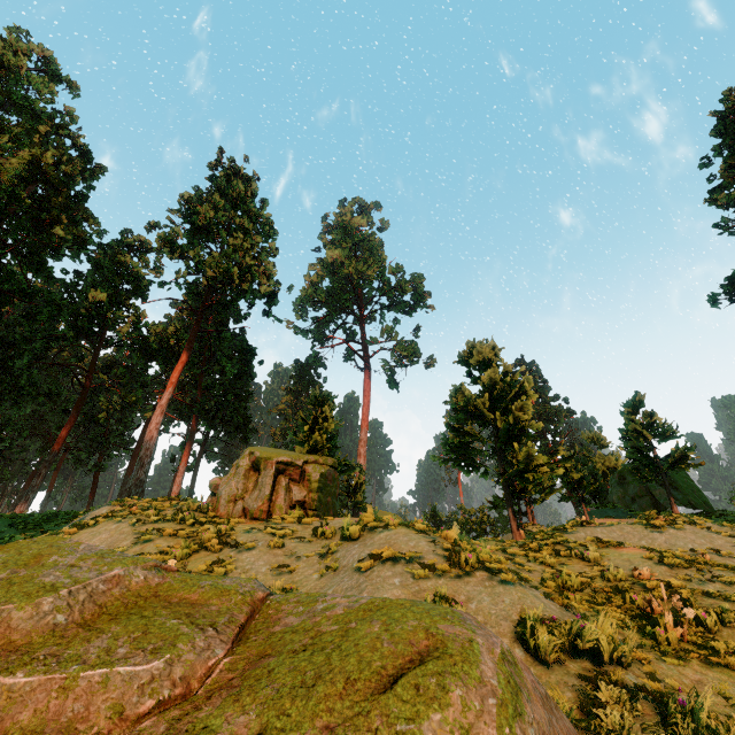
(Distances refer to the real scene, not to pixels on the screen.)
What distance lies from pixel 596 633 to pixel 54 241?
37094mm

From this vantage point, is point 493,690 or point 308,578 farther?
point 308,578

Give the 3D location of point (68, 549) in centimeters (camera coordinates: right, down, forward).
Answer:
(-273, 166, 336)

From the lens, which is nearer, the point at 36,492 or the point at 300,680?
the point at 300,680

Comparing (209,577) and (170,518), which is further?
(170,518)

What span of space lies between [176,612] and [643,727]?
4.89 metres

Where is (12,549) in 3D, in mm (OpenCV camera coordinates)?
(-3296, 1688, 3408)

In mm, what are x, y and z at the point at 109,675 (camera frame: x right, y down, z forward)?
(-1420, 1698, 2023)

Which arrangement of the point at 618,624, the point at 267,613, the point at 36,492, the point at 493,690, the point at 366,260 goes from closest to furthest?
the point at 493,690 < the point at 267,613 < the point at 618,624 < the point at 36,492 < the point at 366,260

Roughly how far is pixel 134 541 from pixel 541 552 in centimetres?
1162

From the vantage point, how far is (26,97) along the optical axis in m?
30.0

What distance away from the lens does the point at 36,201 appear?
93.2ft

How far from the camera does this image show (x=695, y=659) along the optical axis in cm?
582

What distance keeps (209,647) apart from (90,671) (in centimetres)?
61

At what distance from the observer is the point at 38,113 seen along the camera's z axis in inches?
1187

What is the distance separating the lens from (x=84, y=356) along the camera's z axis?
3209cm

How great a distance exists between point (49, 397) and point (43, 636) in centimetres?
5140

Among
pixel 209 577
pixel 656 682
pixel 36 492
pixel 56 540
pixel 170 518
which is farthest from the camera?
pixel 36 492

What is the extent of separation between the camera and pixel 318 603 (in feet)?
8.96

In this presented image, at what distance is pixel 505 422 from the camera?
58.1ft

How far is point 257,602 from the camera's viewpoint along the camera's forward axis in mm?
2871

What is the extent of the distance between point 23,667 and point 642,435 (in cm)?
2283

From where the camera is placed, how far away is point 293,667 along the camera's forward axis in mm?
2027
